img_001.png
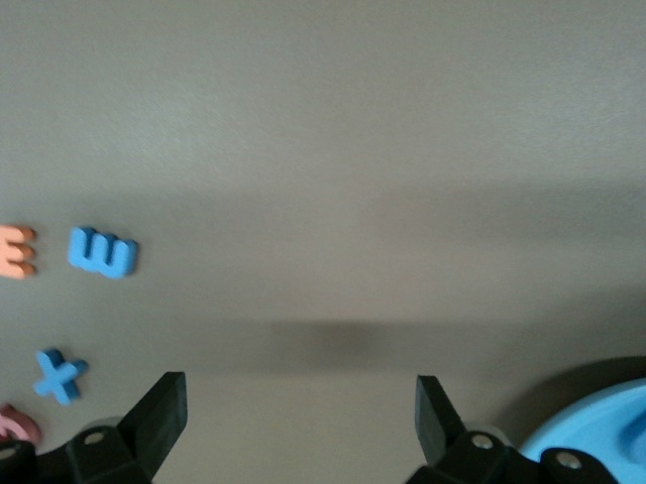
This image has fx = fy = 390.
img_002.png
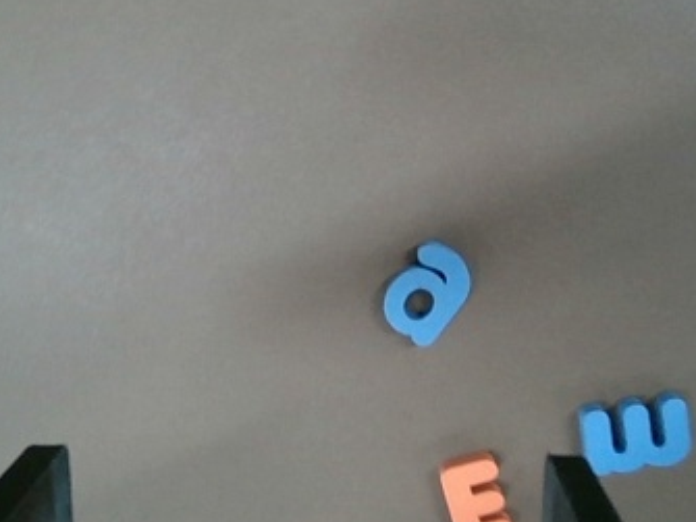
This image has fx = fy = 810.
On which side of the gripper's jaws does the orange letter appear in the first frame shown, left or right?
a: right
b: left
b

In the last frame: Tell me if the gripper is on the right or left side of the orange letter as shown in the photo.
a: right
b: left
b

